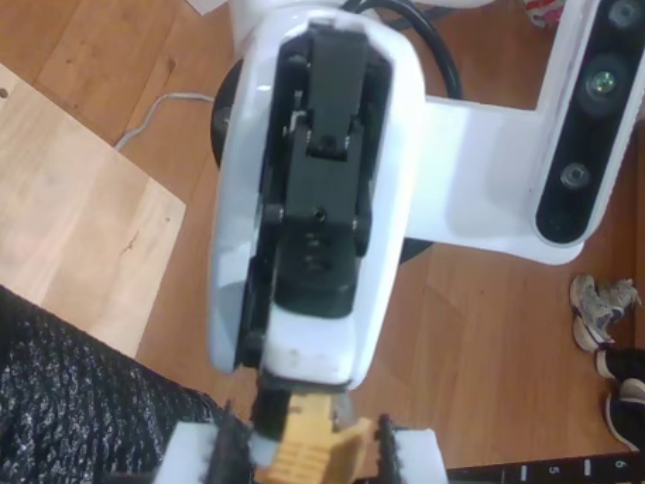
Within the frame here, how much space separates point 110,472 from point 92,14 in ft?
5.00

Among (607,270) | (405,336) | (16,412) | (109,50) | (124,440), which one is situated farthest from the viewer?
(607,270)

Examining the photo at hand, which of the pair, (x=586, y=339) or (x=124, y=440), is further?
(x=586, y=339)

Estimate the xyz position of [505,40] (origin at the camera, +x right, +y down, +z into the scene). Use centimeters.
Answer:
(66.1, -72.7, 314.1)

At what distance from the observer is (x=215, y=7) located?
2087 mm

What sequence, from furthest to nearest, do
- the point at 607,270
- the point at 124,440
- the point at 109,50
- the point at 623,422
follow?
the point at 607,270 > the point at 623,422 > the point at 109,50 > the point at 124,440

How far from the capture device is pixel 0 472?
0.48 m

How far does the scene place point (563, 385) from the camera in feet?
9.37

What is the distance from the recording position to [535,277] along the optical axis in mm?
2888

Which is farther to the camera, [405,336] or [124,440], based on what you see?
[405,336]

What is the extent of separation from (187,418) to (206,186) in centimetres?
143.0

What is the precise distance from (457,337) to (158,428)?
197.1 cm

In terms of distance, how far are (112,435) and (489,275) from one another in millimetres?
2235

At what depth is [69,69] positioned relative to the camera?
5.867 feet

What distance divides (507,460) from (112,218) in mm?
2040

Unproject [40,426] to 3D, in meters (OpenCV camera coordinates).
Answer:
(-0.165, 0.108, 0.502)

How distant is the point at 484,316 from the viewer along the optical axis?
260.5 cm

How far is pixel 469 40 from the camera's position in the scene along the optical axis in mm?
2939

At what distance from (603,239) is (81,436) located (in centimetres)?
295.1

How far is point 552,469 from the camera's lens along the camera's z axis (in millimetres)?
560

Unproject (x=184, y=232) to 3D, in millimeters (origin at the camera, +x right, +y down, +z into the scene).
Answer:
(-305, -22, 1889)

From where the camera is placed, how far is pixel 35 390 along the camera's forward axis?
50.5 centimetres

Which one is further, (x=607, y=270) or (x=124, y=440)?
(x=607, y=270)
